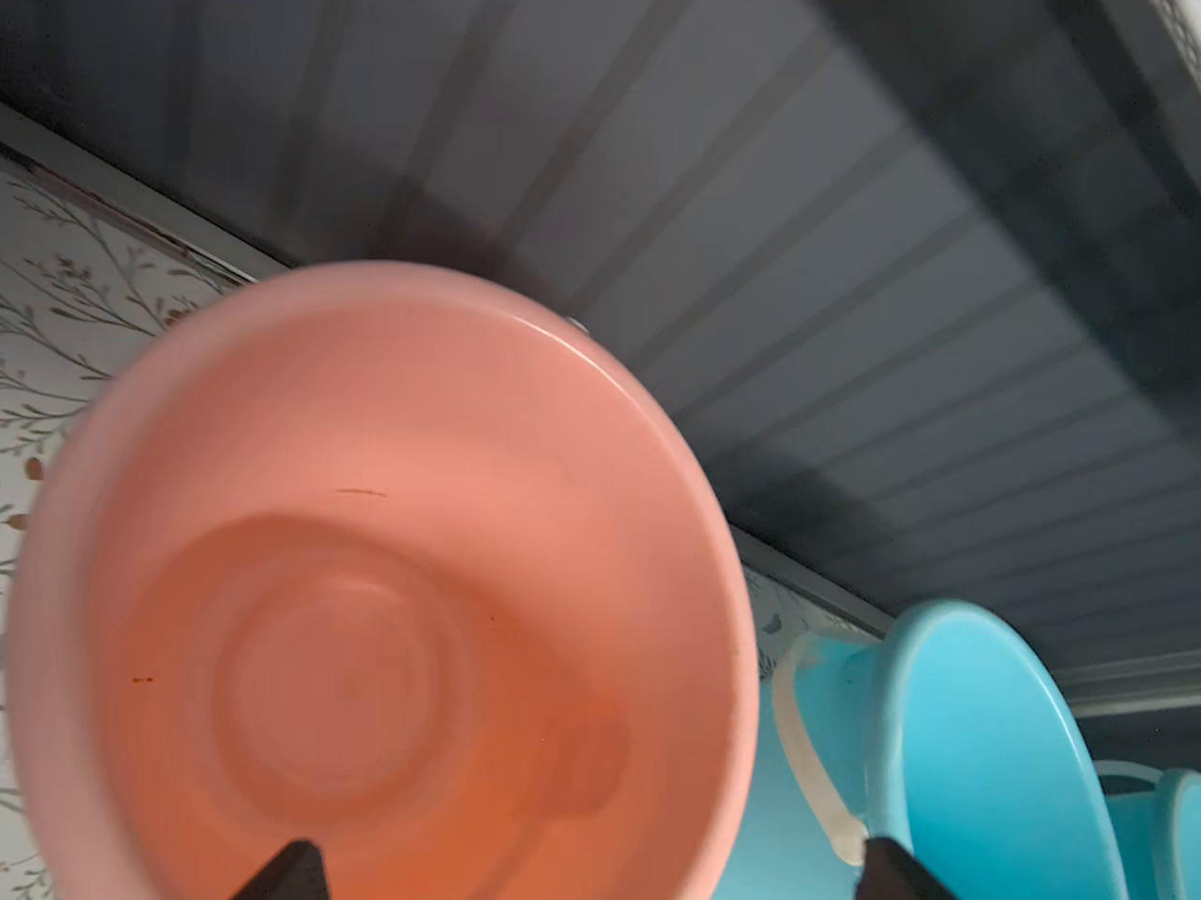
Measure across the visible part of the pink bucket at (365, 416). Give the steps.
Real size: about 20.1 cm
Edges: (5, 670), (757, 670)
Size in pixels = 757 - 5 = 752 px
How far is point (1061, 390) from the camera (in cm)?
37.2
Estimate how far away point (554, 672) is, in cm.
31.3
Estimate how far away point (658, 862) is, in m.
0.20
